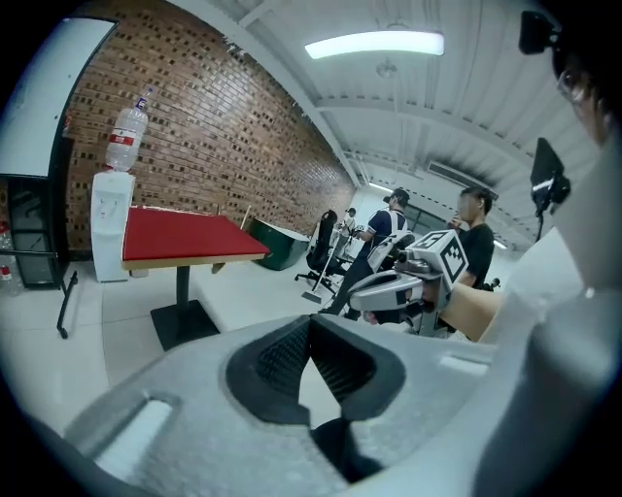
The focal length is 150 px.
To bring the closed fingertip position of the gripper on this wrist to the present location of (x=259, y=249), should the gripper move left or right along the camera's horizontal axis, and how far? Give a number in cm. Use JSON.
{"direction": "left", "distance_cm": 27.6}

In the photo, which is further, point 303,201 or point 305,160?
point 303,201

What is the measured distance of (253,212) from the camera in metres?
2.074

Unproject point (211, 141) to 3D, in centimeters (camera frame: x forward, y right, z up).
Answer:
(116.8, -104.0, 107.9)

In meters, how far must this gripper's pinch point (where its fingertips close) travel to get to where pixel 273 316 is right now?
1.418

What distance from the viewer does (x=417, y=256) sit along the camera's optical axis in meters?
0.208

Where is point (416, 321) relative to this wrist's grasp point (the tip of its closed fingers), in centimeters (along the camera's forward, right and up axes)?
(7.2, 15.3, -6.6)

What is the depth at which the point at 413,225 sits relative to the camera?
418.8cm

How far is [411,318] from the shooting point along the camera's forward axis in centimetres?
18.5

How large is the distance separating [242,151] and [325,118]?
1.910 m

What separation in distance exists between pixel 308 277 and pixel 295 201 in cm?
144.7

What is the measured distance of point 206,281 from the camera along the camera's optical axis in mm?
1329

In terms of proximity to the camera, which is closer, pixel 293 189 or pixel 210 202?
pixel 210 202

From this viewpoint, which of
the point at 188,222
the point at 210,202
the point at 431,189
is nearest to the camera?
the point at 188,222

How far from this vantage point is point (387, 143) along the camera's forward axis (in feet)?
7.859

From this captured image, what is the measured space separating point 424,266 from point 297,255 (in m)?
2.449

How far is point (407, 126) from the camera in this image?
5.583ft

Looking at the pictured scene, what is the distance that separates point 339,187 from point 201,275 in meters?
3.764

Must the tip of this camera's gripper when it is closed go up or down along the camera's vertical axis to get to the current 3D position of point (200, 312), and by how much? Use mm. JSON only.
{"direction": "down", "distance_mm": 482}

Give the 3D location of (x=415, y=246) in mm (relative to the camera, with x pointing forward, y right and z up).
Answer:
(228, 183, -3)

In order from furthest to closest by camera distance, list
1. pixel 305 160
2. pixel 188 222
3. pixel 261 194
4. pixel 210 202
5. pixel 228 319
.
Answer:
pixel 305 160 > pixel 261 194 > pixel 210 202 > pixel 228 319 > pixel 188 222

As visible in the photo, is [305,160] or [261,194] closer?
[261,194]

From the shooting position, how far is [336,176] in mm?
3530

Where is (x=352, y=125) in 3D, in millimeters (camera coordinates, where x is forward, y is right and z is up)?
(2357, 800, 2326)

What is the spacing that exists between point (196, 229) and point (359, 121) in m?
3.028

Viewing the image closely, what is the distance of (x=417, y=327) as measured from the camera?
0.597 feet

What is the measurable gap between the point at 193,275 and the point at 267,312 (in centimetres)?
88.0
